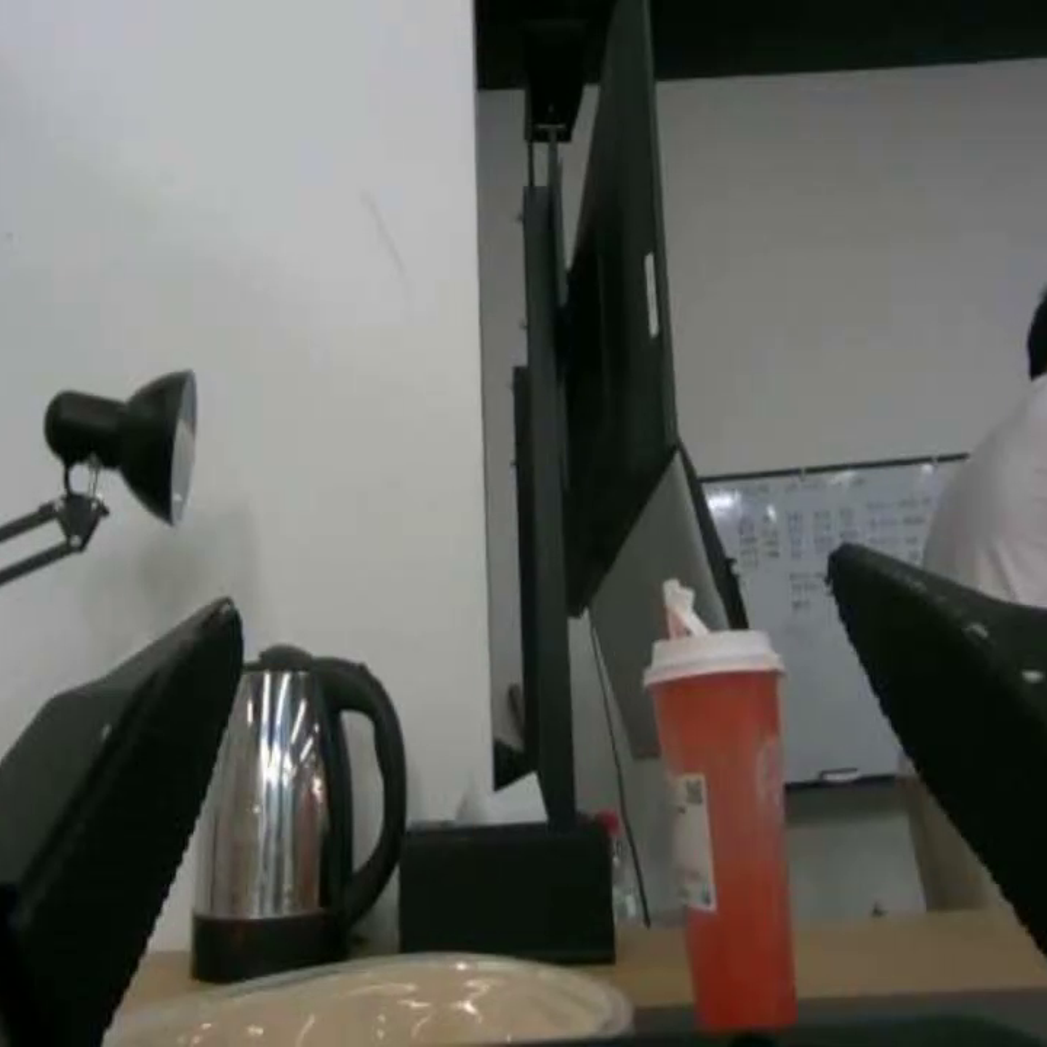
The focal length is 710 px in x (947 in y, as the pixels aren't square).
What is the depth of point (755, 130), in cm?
310.8
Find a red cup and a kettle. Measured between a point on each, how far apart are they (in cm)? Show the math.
Red cup: pixel (713, 685), depth ≈ 42.5 cm
Kettle: pixel (281, 884), depth ≈ 64.5 cm
Difference across the image ≈ 36.7 cm
Depth difference = 64.5 - 42.5 = 22.0 cm
Distance = sqrt(difference across the image^2 + depth difference^2) = sqrt(36.7^2 + 22.0^2) = 42.8 cm
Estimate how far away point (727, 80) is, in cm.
314.7
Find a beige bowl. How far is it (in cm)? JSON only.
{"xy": [397, 1001], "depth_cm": 31.2}
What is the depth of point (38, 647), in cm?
83.4
